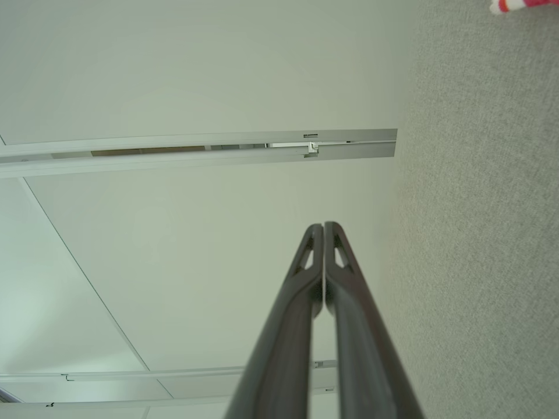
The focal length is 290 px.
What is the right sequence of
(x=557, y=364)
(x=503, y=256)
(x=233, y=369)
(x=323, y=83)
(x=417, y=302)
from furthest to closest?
(x=233, y=369) > (x=323, y=83) > (x=417, y=302) > (x=503, y=256) > (x=557, y=364)

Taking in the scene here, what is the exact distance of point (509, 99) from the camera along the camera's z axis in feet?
0.524

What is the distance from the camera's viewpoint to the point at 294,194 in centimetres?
79.1

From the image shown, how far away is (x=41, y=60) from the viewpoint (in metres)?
0.660

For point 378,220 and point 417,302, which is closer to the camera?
point 417,302

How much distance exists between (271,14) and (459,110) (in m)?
0.511

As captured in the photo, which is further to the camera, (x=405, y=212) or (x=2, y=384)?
(x=2, y=384)

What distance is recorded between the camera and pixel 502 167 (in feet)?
0.552

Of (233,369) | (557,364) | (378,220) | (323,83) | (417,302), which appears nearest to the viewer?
(557,364)

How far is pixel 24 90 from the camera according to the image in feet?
2.281

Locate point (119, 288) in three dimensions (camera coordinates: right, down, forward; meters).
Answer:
(-0.511, 0.256, 0.982)

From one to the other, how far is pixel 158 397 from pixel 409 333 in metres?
1.389

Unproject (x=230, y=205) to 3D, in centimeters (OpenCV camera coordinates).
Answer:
(-13.2, -1.0, 81.5)

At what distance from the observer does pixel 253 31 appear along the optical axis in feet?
1.976

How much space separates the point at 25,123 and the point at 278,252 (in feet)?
2.332

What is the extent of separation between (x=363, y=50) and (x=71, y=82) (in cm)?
65.0

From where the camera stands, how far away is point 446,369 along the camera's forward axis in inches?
9.81

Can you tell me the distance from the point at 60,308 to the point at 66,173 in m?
0.530

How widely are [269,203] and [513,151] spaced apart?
26.48 inches

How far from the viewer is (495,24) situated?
0.168 metres

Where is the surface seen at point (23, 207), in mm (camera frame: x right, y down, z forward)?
(-683, -5, 828)

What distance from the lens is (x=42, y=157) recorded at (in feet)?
2.509

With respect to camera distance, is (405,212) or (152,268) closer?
(405,212)
